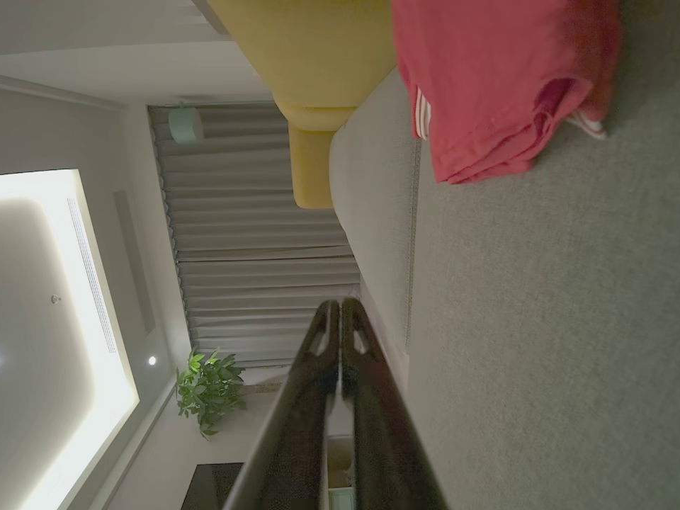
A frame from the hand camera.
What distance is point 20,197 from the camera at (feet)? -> Roughly 7.3 feet
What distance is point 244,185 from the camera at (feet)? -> Roughly 12.0 feet
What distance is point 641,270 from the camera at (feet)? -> Roughly 0.4 feet
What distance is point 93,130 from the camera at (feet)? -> Roughly 9.7 feet
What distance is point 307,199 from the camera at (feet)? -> Roughly 9.6 feet
